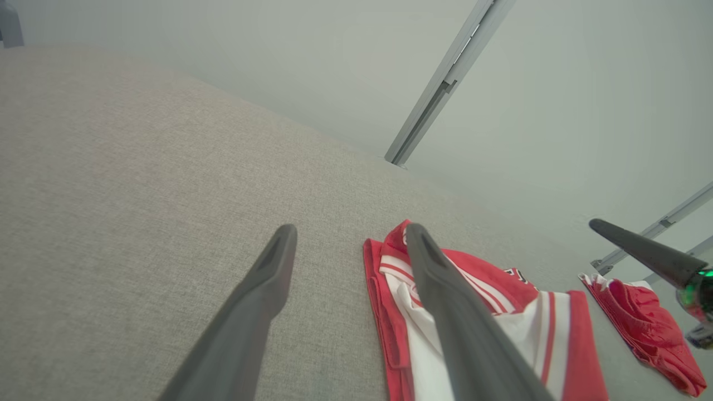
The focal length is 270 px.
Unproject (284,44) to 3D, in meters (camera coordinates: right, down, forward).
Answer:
(-0.169, -0.394, 0.625)

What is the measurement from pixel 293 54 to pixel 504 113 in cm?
58.2

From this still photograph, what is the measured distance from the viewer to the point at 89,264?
15.7cm

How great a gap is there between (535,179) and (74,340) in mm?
1055

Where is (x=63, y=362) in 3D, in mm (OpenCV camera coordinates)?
(-146, 74, 126)

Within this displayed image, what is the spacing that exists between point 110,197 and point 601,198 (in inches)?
49.86

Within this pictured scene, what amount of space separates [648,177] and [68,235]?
1.366 m

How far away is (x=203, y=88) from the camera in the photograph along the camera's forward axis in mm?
377

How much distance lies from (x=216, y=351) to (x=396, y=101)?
75.1 cm

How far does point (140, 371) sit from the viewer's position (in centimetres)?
13.7

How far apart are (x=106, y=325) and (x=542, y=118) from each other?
3.158ft

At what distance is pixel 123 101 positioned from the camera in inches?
10.80

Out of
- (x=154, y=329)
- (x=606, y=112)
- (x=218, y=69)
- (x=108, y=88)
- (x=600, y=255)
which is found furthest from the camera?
(x=600, y=255)

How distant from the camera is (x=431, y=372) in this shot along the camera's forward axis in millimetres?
188

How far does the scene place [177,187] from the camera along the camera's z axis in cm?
22.2

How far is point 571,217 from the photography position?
38.39 inches

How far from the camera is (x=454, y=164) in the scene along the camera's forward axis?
33.38 inches

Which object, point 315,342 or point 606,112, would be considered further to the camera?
point 606,112

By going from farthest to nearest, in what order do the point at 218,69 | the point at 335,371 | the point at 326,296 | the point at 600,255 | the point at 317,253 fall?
the point at 600,255, the point at 218,69, the point at 317,253, the point at 326,296, the point at 335,371

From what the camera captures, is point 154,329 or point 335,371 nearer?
point 154,329

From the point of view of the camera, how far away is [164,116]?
28.2 cm

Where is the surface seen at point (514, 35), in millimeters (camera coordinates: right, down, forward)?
(376, -428, 633)

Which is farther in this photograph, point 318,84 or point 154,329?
point 318,84
